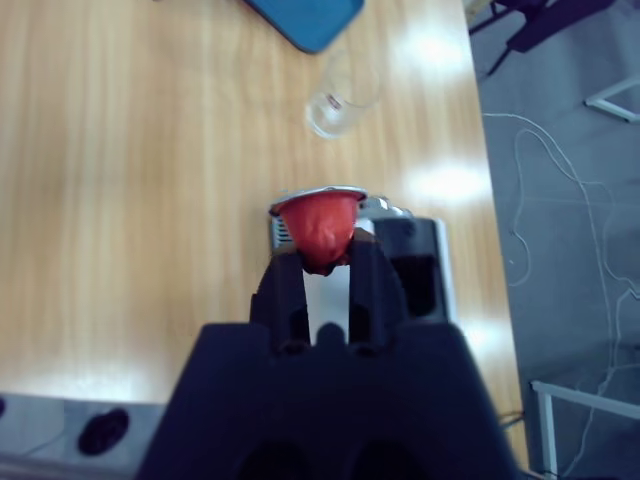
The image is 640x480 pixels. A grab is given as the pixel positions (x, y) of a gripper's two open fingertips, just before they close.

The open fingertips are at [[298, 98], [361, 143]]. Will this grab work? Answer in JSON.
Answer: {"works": false, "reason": "slips"}

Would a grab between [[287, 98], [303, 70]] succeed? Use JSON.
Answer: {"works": false, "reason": "misses"}

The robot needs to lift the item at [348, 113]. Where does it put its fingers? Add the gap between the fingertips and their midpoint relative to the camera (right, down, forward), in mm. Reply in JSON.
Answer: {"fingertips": [[306, 86], [366, 132]], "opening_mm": 90, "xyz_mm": [11, -175, 361]}

